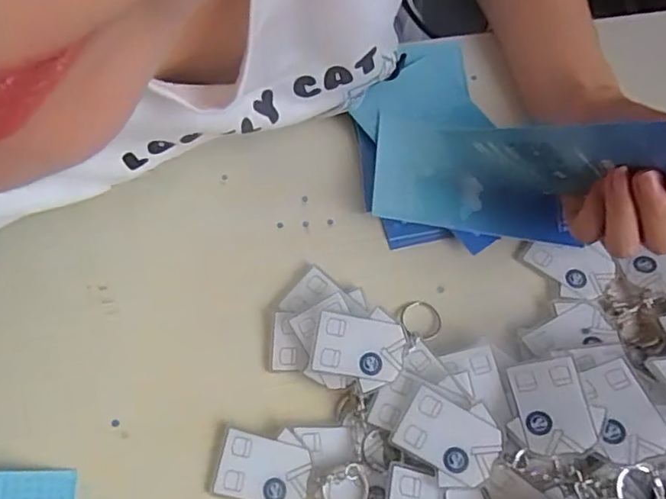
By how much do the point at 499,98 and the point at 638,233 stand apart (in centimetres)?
16.3

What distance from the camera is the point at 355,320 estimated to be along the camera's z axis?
32.9 cm

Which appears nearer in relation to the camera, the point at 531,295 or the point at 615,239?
the point at 615,239

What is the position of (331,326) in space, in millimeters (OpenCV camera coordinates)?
(-1, 44, 329)

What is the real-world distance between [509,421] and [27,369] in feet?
0.888

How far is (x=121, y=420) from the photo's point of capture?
1.043 feet

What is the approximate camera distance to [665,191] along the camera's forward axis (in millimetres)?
281

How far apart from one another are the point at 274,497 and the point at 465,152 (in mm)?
243

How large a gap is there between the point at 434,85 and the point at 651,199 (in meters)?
0.177

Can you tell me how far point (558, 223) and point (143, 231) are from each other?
0.261 metres

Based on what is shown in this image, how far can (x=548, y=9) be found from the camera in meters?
0.409

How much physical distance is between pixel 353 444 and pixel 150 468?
112 millimetres

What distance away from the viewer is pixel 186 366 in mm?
332

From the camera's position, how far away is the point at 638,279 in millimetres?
365

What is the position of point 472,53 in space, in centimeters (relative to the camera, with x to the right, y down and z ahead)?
(10.4, -14.7, 44.1)

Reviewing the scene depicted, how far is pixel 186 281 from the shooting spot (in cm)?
35.1

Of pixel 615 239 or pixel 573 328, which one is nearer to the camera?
pixel 615 239

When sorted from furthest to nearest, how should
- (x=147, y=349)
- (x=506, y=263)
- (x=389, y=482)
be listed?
1. (x=506, y=263)
2. (x=147, y=349)
3. (x=389, y=482)

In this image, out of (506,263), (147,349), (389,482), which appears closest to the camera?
(389,482)

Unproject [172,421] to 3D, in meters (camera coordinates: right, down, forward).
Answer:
(-0.091, 0.097, 0.320)

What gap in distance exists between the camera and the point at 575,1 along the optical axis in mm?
404

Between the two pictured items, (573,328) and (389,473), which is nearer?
(389,473)

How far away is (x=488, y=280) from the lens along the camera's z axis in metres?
0.363
